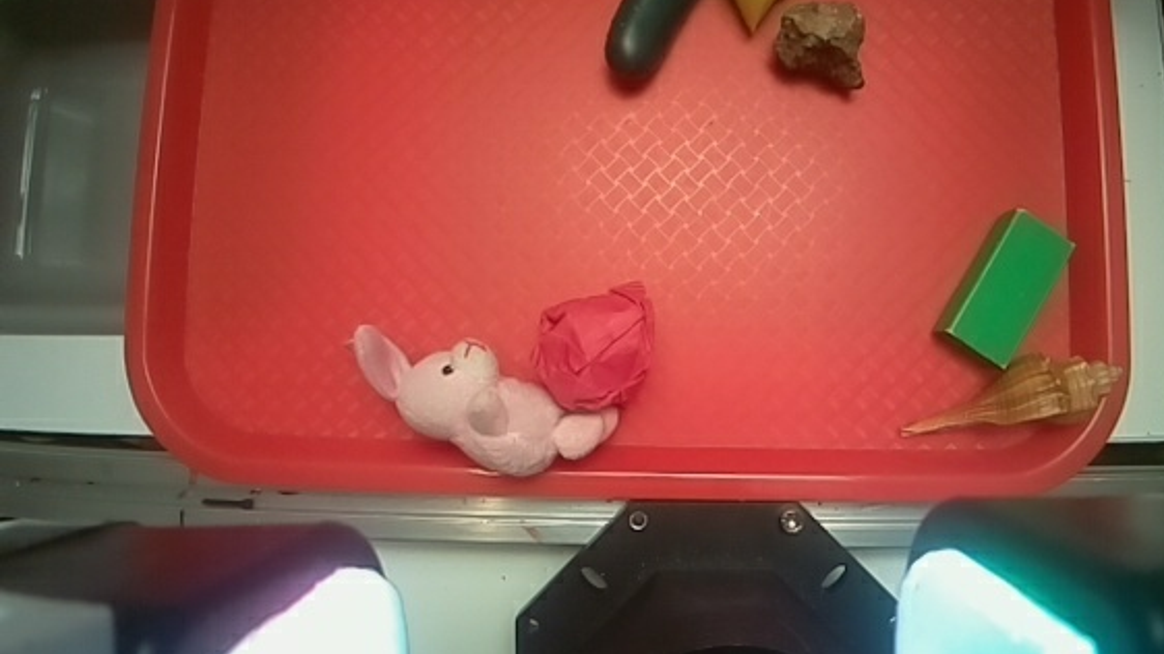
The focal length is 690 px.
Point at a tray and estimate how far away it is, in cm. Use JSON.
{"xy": [375, 116], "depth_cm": 28.9}
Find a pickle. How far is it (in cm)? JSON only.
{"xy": [657, 1], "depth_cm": 27.4}
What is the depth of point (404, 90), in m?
0.290
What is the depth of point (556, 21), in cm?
29.1
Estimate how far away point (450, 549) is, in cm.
27.7
